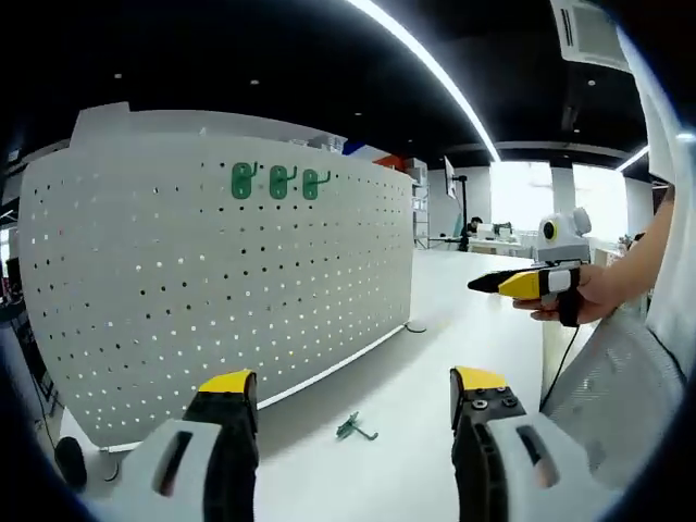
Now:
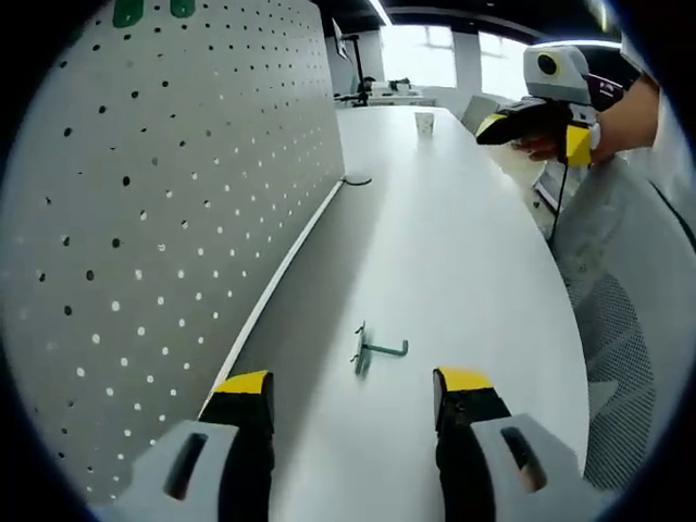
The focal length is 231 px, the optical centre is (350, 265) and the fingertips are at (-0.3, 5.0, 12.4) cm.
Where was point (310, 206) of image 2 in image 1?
[366, 339]
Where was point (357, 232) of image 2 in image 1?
[391, 366]
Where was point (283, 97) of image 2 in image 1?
[365, 246]
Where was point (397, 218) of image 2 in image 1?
[425, 363]
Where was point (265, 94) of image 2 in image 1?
[350, 243]
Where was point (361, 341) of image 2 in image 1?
[350, 420]
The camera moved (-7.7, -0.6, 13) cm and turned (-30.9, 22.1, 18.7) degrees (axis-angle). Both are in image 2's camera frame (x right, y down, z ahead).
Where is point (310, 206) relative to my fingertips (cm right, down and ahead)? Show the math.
Match in image 1: (366, 339)
Lens distortion: too large to triangulate
Depth by eye ≈ 32.0 cm
Right of the camera ≈ -5.8 cm
Down from the camera ≈ -8.5 cm
Offset = (right, down, depth) − fingertips = (-5.8, -8.5, 32.0) − (-0.3, 5.0, 12.4) = (-5.5, -13.5, 19.6) cm
Between the fingers? no
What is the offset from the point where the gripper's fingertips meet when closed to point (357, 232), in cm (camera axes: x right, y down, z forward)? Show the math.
Match in image 1: (391, 366)
Lens distortion: too large to triangulate
Depth by eye ≈ 30.7 cm
Right of the camera ≈ 0.8 cm
Down from the camera ≈ -4.5 cm
Offset = (right, down, depth) − fingertips = (0.8, -4.5, 30.7) − (-0.3, 5.0, 12.4) = (1.1, -9.5, 18.3) cm
Between the fingers? no
